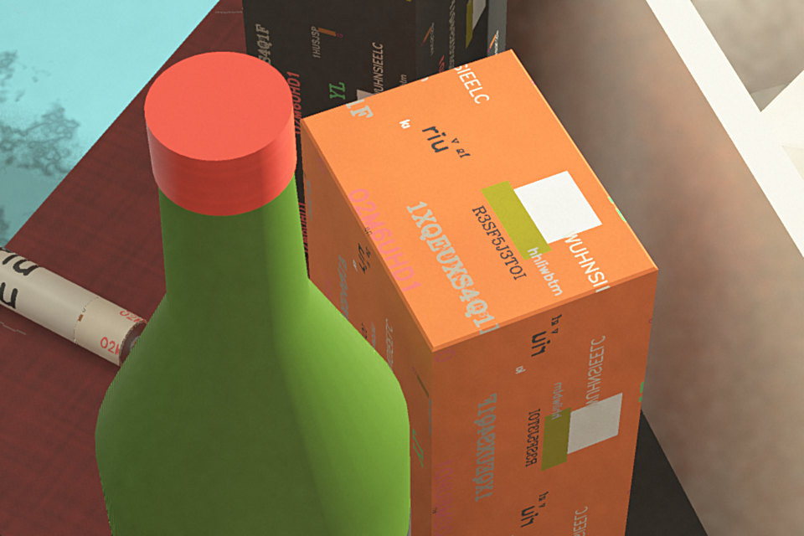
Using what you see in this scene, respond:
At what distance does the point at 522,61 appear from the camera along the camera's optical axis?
803 millimetres

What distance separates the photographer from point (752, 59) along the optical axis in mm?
854

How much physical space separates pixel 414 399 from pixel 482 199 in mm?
58

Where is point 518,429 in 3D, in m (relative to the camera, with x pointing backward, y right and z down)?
(-0.640, 0.033, 0.045)

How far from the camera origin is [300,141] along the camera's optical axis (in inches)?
30.60

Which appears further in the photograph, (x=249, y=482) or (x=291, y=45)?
(x=291, y=45)

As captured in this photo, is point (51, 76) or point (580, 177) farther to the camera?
point (51, 76)

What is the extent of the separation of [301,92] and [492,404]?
17.3 centimetres

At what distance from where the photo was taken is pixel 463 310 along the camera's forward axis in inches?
23.67

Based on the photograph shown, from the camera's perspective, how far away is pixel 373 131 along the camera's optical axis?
641 millimetres

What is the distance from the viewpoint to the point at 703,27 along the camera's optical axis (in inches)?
25.90

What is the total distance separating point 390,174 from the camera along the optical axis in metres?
0.631

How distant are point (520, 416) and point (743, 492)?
0.103m

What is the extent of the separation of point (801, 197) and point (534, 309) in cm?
8.1

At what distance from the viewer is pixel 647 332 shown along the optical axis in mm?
632

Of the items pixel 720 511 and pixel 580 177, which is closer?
pixel 580 177

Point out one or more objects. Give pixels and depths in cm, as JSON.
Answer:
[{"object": "battery", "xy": [68, 308], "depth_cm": 79.2}]

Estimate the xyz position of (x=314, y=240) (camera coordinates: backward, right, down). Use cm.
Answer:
(-67.8, -2.6, -0.8)
